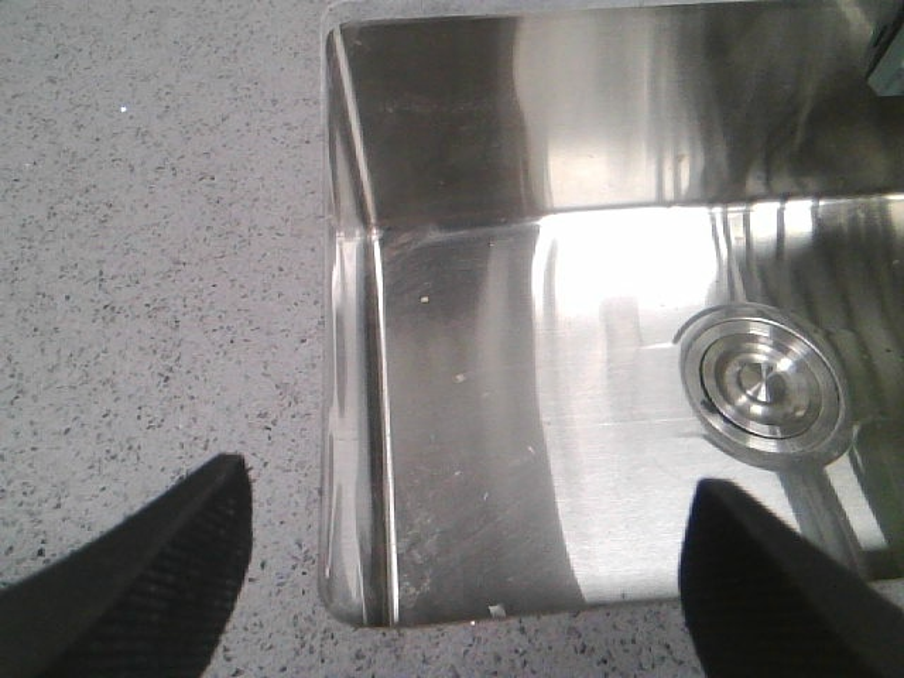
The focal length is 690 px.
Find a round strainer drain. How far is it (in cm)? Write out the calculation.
Position in the image: (764, 384)
Opposite edges: (688, 396), (840, 375)
Apparent size = √((840 − 688)² + (396 − 375)²) = 153 px
True size ≈ 11.6 cm
Depth = focal length × true size / apparent size = 690 × 11.6 / 153 = 52.3 cm
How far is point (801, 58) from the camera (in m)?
0.47
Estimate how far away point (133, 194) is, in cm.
33.2
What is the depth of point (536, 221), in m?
0.57
